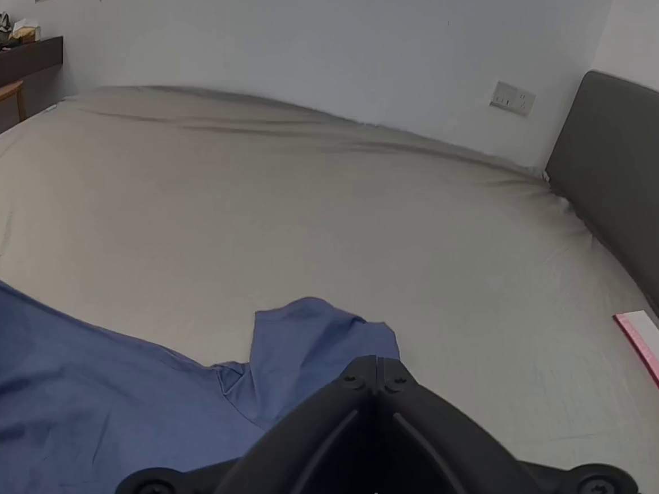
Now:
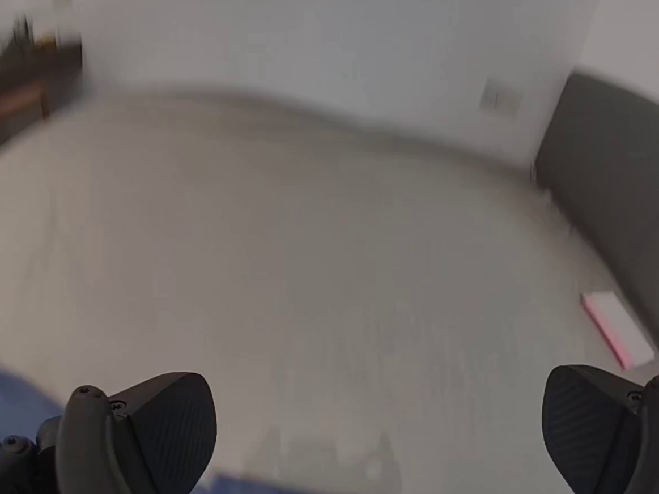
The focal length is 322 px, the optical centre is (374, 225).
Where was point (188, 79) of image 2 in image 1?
[172, 76]
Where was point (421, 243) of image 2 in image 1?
[442, 262]
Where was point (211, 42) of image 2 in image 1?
[197, 35]
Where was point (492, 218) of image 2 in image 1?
[513, 230]
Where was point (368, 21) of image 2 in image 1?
[370, 13]
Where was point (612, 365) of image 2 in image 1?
[650, 389]
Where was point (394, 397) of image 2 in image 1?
hidden
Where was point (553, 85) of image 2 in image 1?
[567, 88]
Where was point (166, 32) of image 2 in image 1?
[149, 25]
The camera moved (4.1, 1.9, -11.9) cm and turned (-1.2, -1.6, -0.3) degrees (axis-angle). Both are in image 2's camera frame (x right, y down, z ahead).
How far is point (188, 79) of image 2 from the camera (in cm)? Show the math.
In image 1: (172, 76)
Lens distortion: too large to triangulate
Depth ≈ 115.4 cm
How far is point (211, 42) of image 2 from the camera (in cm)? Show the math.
In image 1: (197, 35)
Lens distortion: too large to triangulate
Depth ≈ 107.4 cm
